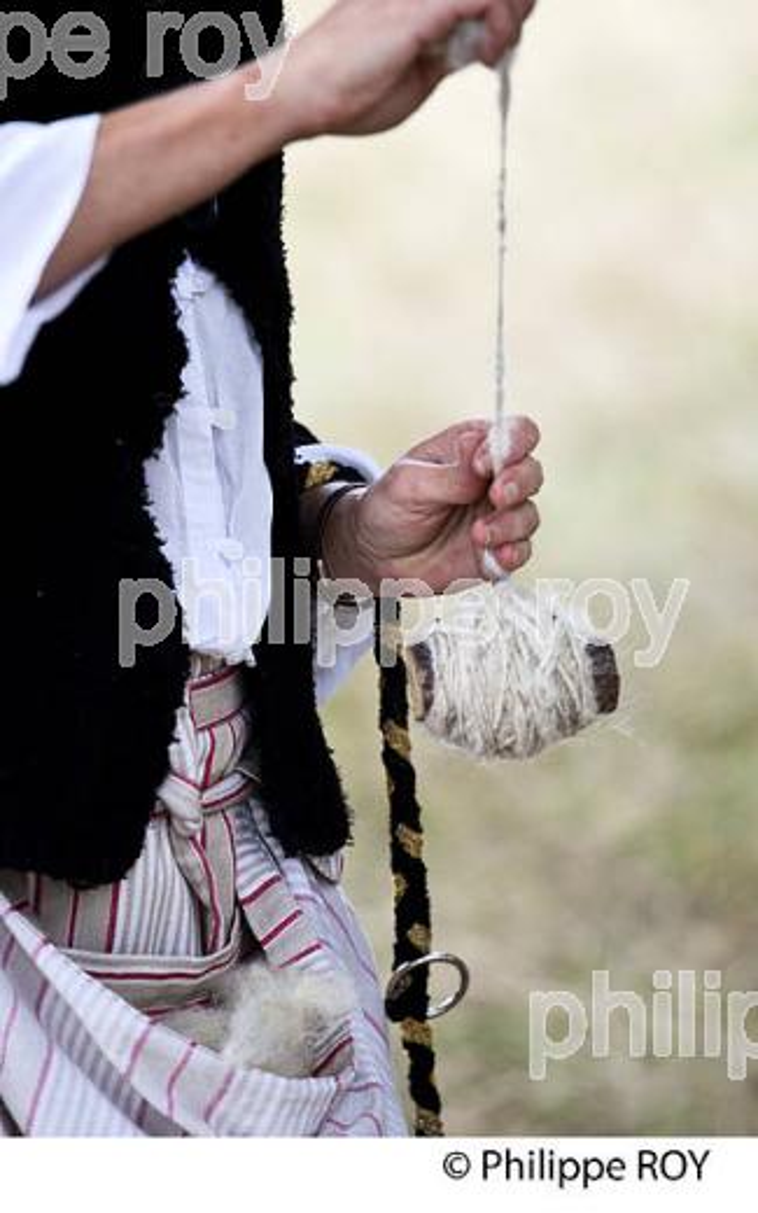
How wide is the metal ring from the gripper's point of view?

0.04 m.

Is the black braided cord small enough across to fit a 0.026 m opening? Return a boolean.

True

